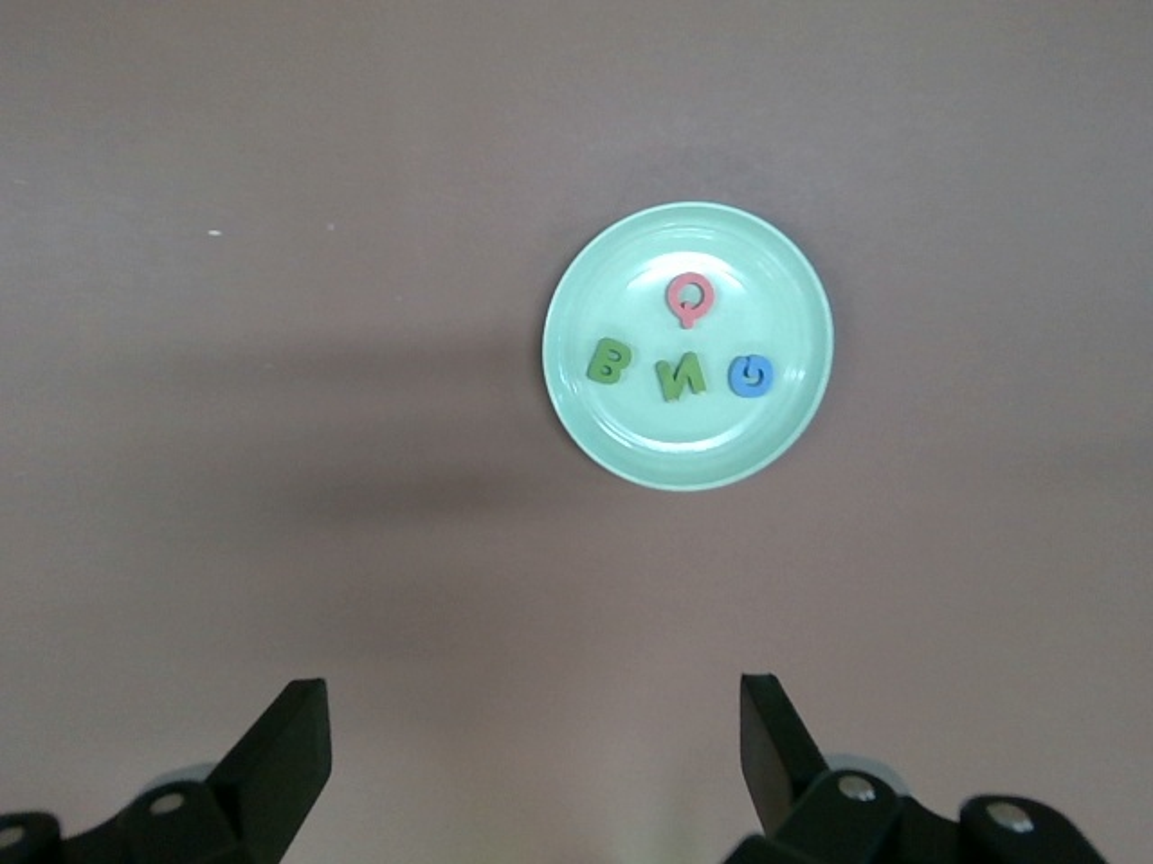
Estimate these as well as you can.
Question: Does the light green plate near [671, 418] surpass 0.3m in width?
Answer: no

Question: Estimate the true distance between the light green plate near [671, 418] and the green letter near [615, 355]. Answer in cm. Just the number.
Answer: 6.1

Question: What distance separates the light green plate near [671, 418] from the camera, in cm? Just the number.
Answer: 50.5

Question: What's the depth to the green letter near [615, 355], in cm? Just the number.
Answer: 49.5

